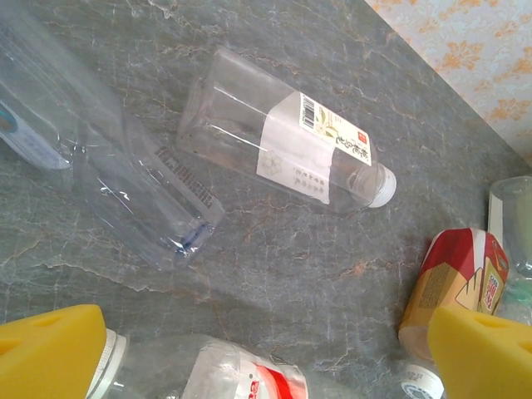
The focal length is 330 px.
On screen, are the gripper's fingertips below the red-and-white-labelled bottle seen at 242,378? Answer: No
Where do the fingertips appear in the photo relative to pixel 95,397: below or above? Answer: Above
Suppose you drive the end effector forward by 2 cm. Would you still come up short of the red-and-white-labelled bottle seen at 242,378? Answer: Yes
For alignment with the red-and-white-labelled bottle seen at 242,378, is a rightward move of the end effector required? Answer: No
